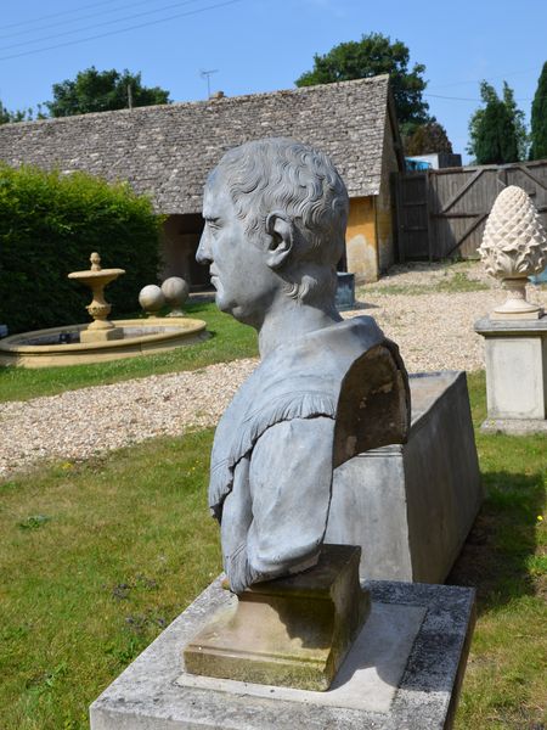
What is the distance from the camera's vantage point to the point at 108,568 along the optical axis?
15.8 ft

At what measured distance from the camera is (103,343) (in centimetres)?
1285

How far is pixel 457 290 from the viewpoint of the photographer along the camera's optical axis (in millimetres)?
17812

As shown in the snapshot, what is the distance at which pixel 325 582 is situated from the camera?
71.2 inches

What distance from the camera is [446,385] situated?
4.98m

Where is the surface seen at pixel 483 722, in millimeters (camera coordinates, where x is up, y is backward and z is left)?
(-1425, -3135, -837)

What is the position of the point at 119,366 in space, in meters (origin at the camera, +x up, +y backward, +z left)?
(-0.03, -11.84, 2.32)

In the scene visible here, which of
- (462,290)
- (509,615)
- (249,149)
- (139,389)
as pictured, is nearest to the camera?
(249,149)

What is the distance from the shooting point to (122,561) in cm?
491

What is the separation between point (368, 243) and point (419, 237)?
10.3 feet

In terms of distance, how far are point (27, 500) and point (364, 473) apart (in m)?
3.51

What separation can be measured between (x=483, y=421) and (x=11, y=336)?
32.4 ft

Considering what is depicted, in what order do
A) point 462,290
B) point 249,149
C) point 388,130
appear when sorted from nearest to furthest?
point 249,149 → point 462,290 → point 388,130

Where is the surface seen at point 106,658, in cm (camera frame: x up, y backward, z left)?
(-142, -379, 81)

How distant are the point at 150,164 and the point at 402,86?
102 feet

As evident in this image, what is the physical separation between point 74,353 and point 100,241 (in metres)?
5.56

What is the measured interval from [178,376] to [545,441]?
545 cm

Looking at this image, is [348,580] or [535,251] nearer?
[348,580]

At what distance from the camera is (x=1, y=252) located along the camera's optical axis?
15.0 m

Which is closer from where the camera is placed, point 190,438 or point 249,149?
point 249,149

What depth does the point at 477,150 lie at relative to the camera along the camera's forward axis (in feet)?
120

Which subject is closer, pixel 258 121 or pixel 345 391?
pixel 345 391

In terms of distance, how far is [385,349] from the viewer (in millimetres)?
1948
